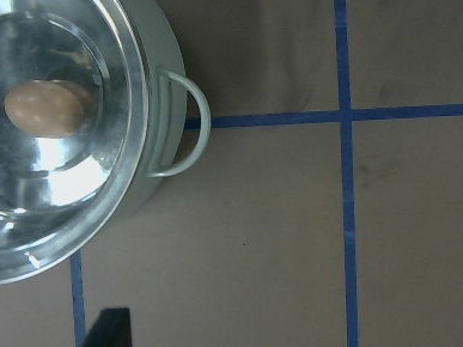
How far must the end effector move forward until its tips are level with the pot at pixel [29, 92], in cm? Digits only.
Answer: 24.1
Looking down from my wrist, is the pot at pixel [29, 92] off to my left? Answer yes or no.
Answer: Yes
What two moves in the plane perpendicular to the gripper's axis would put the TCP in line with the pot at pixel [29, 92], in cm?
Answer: 17.3 left and 5.0 up
